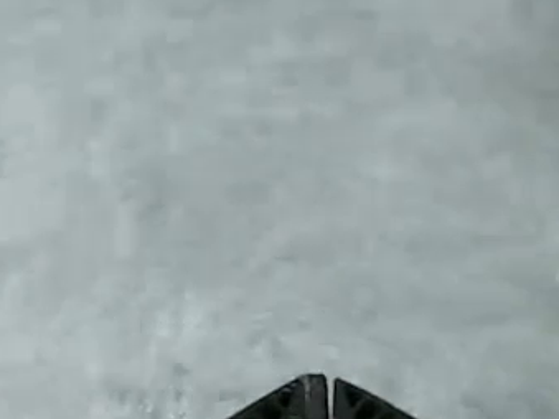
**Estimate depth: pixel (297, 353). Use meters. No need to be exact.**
0.24 m

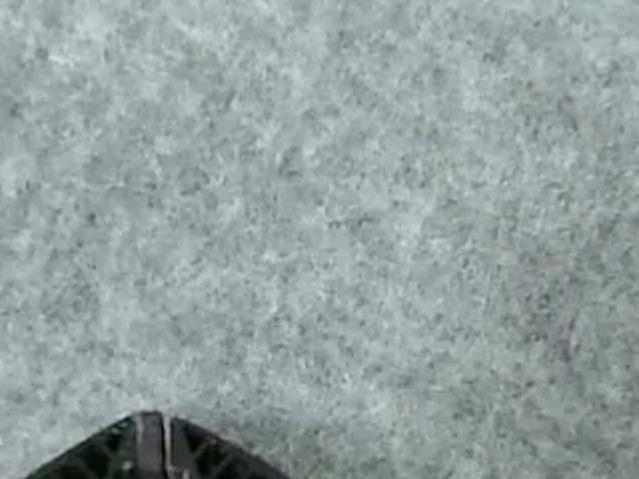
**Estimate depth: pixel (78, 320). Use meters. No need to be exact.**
0.13 m

